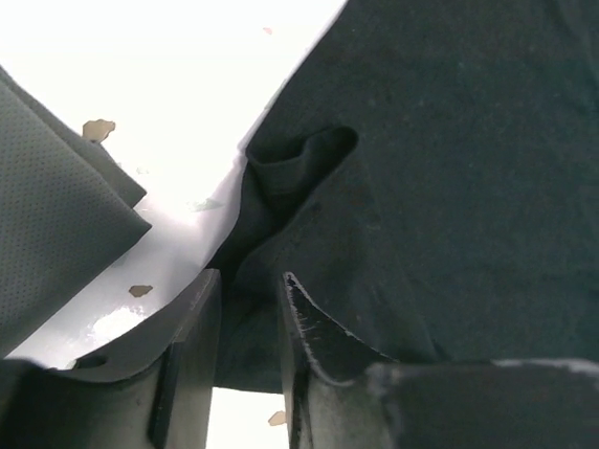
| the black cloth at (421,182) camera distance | 8.6 inches. |
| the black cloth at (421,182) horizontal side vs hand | Right. |
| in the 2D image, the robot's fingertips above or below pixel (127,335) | Above. |
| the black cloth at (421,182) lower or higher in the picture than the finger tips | Higher. |
